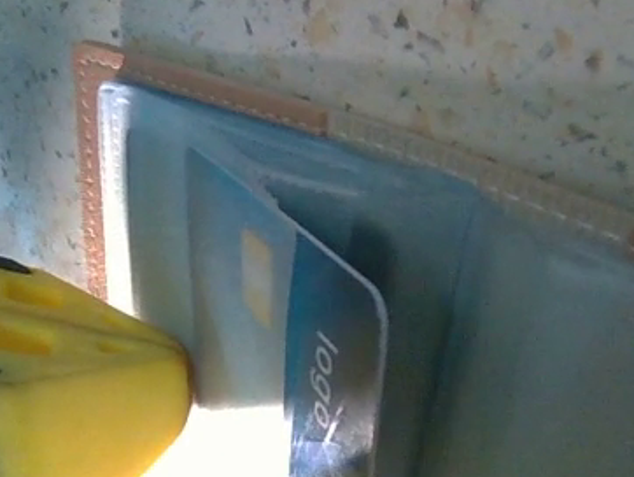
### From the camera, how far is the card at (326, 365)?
0.081 m

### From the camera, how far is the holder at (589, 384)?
0.076 m

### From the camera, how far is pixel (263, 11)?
0.101 m

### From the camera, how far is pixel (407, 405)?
0.094 m

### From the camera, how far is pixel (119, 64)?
0.128 m

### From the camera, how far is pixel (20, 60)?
0.154 m

